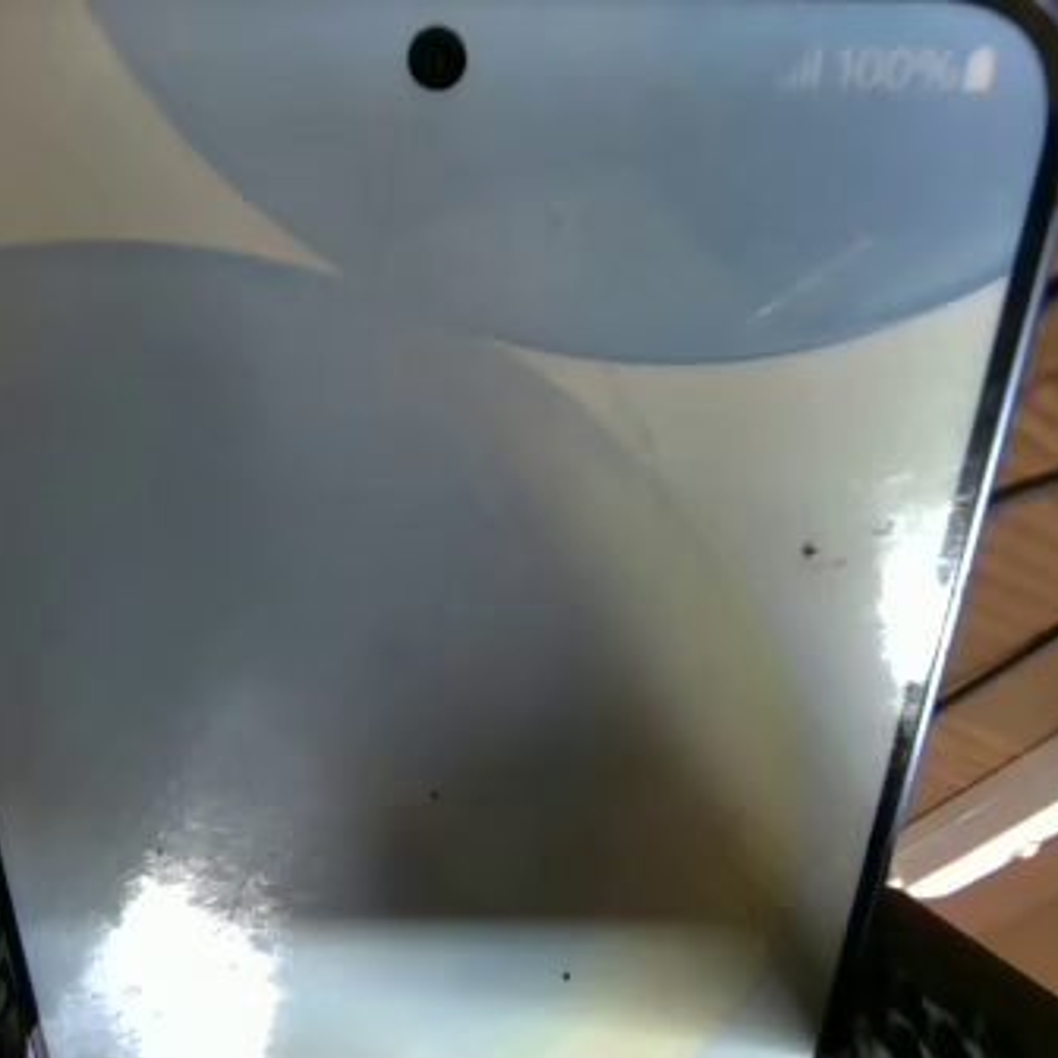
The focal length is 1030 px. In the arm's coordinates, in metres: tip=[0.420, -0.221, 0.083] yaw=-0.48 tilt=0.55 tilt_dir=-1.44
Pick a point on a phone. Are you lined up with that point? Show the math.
Phone: at (429, 473)
Spot straight below the gripper: (436, 930)
Error right in the image ~ 0.004 m
Error up in the image ~ 0.046 m
Image right, in the arm's axes = (cos(yaw), sin(yaw)) = (cos(-0.48), sin(-0.48)) = (0.887, -0.462)
Image up, in the arm's axes = (-sin(yaw), cos(yaw)) = (0.462, 0.887)
Move = error right * image right + error up * image up = 0.004 * (0.887, -0.462) + 0.046 * (0.462, 0.887) = (0.025, 0.039) m
Goal = tip + move = (0.420, -0.221) + (0.025, 0.039) = (0.445, -0.182) m
Length of the move = sqrt(0.025**2 + 0.039**2) = 0.046 m
Lined up (within 0.02 m)? 0.046 >= 0.02, so no
